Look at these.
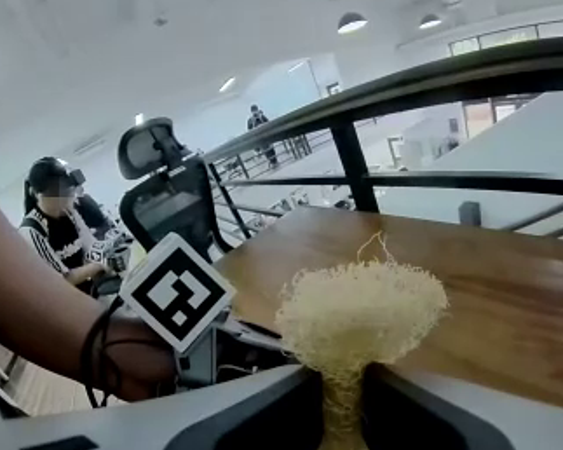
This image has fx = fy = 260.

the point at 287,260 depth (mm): 607
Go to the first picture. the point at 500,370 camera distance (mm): 184
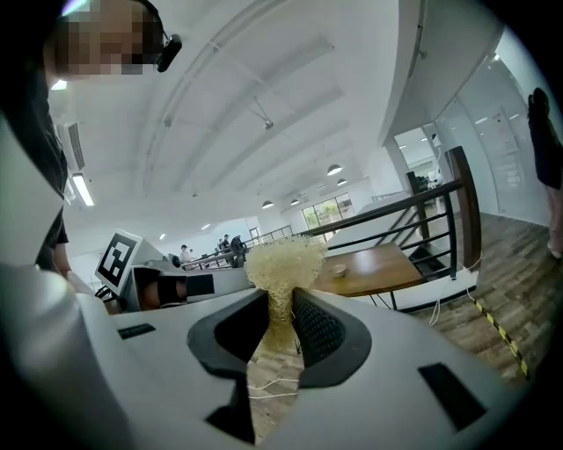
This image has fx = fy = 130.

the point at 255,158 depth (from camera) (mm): 4327
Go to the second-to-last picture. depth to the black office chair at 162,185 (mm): 1010
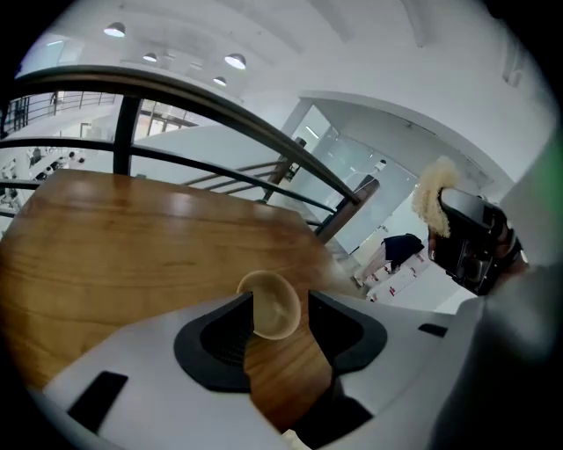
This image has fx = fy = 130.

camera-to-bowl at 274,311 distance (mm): 227
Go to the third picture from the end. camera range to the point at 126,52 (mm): 3984
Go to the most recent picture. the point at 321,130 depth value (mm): 3281
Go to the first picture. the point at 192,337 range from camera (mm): 191
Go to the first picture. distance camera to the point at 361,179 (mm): 705
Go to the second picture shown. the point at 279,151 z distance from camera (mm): 4348
